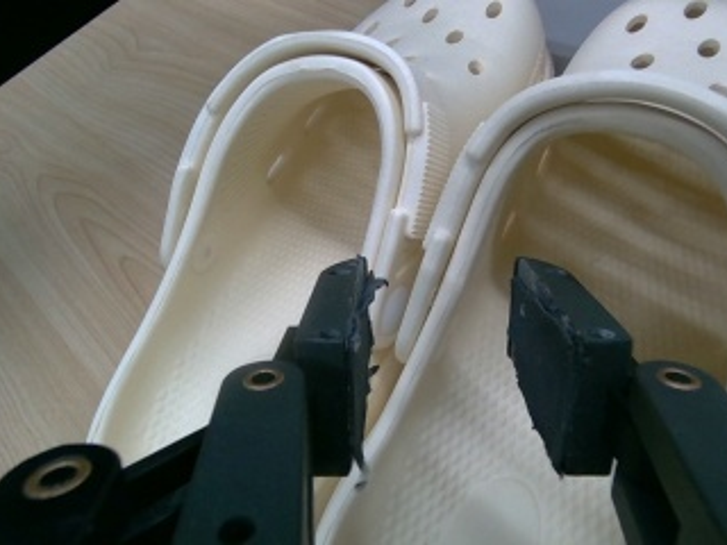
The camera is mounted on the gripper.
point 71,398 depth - 0.234 m
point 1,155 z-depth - 0.361 m
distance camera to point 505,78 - 0.182 m
